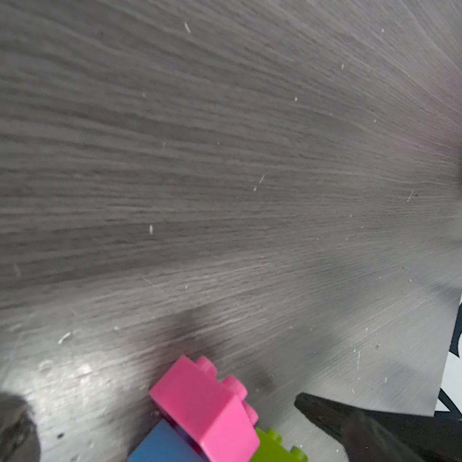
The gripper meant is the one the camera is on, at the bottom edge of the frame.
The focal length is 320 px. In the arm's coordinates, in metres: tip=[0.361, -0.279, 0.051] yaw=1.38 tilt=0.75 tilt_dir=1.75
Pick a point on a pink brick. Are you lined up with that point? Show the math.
Pink brick: pixel (203, 405)
Spot straight below the gripper: (129, 391)
Gap right in the picture ≈ 0.016 m
Gap up in the picture ≈ 0.000 m
Picture right, in the arm's axes = (cos(yaw), sin(yaw)) = (cos(1.38), sin(1.38)) = (0.190, 0.982)
Picture up, in the arm's axes = (-sin(yaw), cos(yaw)) = (-0.982, 0.190)
Move = gap right × picture right + gap up × picture up = 0.016 × (0.190, 0.982) + 0.000 × (-0.982, 0.190) = (0.003, 0.016) m
Goal = tip + move = (0.361, -0.279) + (0.003, 0.016) = (0.364, -0.263) m
Length of the move = √(0.003² + 0.016²) = 0.016 m
Lined up (within 0.02 m)? 0.016 < 0.02, so yes
